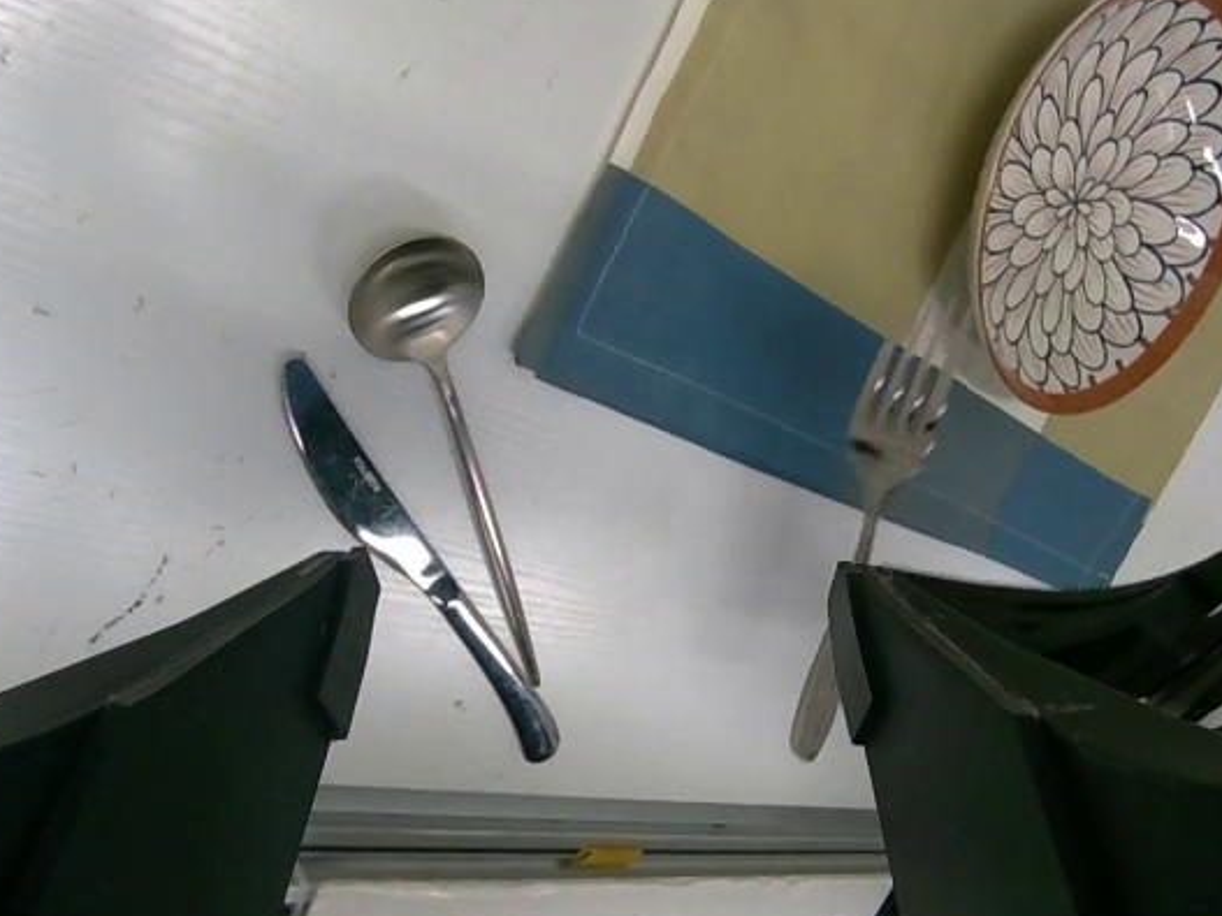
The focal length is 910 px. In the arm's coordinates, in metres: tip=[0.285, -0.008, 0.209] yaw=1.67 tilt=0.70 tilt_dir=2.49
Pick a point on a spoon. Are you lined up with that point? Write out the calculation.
Spoon: at (418, 295)
Spot straight below the gripper: (328, 330)
Offset right in the image ≈ 0.025 m
Offset up in the image ≈ 0.013 m
Image right, in the arm's axes = (cos(yaw), sin(yaw)) = (cos(1.67), sin(1.67)) = (-0.099, 0.995)
Image up, in the arm's axes = (-sin(yaw), cos(yaw)) = (-0.995, -0.099)
Move = offset right × image right + offset up × image up = 0.025 × (-0.099, 0.995) + 0.013 × (-0.995, -0.099) = (-0.015, 0.024) m
Goal = tip + move = (0.285, -0.008) + (-0.015, 0.024) = (0.270, 0.016) m
Length of the move = √((-0.015)² + 0.024²) = 0.028 m
Lined up (within 0.02 m)? 0.028 ≥ 0.02, so no
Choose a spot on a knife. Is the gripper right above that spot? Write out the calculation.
Knife: at (351, 485)
Spot straight below the gripper: (328, 330)
Offset right in the image ≈ 0.001 m
Offset up in the image ≈ -0.057 m
Image right, in the arm's axes = (cos(yaw), sin(yaw)) = (cos(1.67), sin(1.67)) = (-0.099, 0.995)
Image up, in the arm's axes = (-sin(yaw), cos(yaw)) = (-0.995, -0.099)
Move = offset right × image right + offset up × image up = 0.001 × (-0.099, 0.995) + (-0.057) × (-0.995, -0.099) = (0.057, 0.007) m
Goal = tip + move = (0.285, -0.008) + (0.057, 0.007) = (0.342, -0.001) m
Length of the move = √(0.057² + 0.007²) = 0.057 m
Lined up (within 0.02 m)? 0.057 ≥ 0.02, so no
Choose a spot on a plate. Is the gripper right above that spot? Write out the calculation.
Plate: at (1125, 156)
Spot straight below the gripper: (328, 330)
Offset right in the image ≈ 0.397 m
Offset up in the image ≈ 0.048 m
Image right, in the arm's axes = (cos(yaw), sin(yaw)) = (cos(1.67), sin(1.67)) = (-0.099, 0.995)
Image up, in the arm's axes = (-sin(yaw), cos(yaw)) = (-0.995, -0.099)
Move = offset right × image right + offset up × image up = 0.397 × (-0.099, 0.995) + 0.048 × (-0.995, -0.099) = (-0.087, 0.390) m
Goal = tip + move = (0.285, -0.008) + (-0.087, 0.390) = (0.198, 0.382) m
Length of the move = √((-0.087)² + 0.390²) = 0.400 m
Lined up (within 0.02 m)? 0.400 ≥ 0.02, so no
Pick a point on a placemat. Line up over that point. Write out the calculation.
Placemat: at (768, 226)
Spot straight below the gripper: (328, 330)
Offset right in the image ≈ 0.179 m
Offset up in the image ≈ 0.024 m
Image right, in the arm's axes = (cos(yaw), sin(yaw)) = (cos(1.67), sin(1.67)) = (-0.099, 0.995)
Image up, in the arm's axes = (-sin(yaw), cos(yaw)) = (-0.995, -0.099)
Move = offset right × image right + offset up × image up = 0.179 × (-0.099, 0.995) + 0.024 × (-0.995, -0.099) = (-0.042, 0.176) m
Goal = tip + move = (0.285, -0.008) + (-0.042, 0.176) = (0.243, 0.168) m
Length of the move = √((-0.042)² + 0.176²) = 0.181 m
Lined up already (within 0.02 m)? 0.181 ≥ 0.02, so no
